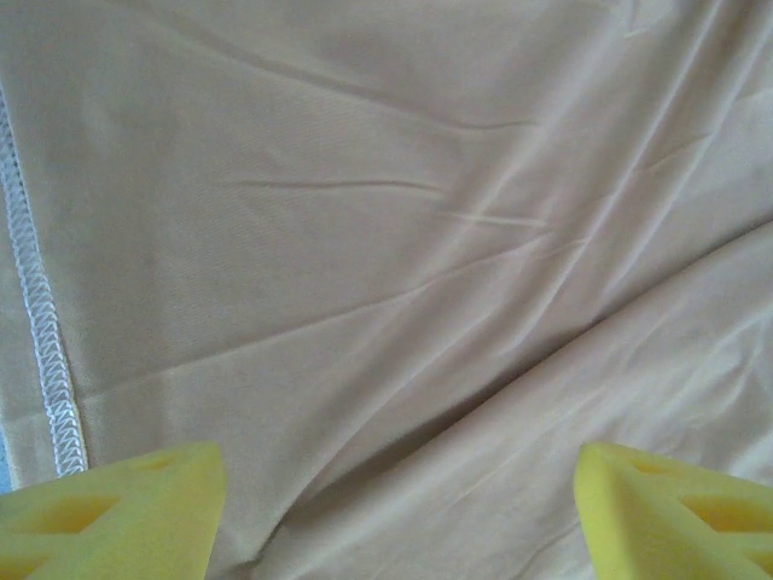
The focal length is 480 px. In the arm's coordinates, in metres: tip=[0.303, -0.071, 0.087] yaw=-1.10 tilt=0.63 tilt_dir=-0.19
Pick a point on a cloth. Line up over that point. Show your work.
Cloth: pixel (401, 250)
Where the gripper would land: (310, 403)
Error right in the picture: about 0.033 m
Error up in the picture: about 0.053 m
Picture right, in the arm's axes = (cos(yaw), sin(yaw)) = (cos(-1.10), sin(-1.10)) = (0.454, -0.891)
Picture up, in the arm's axes = (-sin(yaw), cos(yaw)) = (0.891, 0.454)
Move = error right * picture right + error up * picture up = 0.033 * (0.454, -0.891) + 0.053 * (0.891, 0.454) = (0.062, -0.005) m
Goal = tip + move = (0.303, -0.071) + (0.062, -0.005) = (0.365, -0.076) m
Distance to move = sqrt(0.062^2 + (-0.005)^2) = 0.062 m
Lined up already (within 0.02 m)? 0.062 >= 0.02, so no
